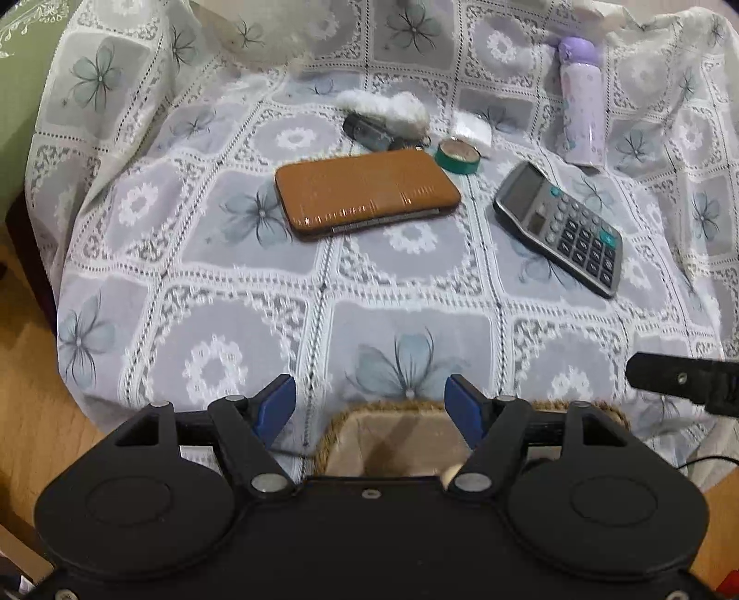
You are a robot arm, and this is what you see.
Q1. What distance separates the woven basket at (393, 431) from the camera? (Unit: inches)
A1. 7.5 in

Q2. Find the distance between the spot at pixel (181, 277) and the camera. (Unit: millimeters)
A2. 213 mm

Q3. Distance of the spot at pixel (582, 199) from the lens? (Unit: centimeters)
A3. 33.5 cm

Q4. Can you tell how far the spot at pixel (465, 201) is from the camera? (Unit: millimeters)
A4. 298 mm

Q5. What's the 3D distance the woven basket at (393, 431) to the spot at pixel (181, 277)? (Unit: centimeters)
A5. 17.3 cm

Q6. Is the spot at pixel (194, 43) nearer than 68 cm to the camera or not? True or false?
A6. True

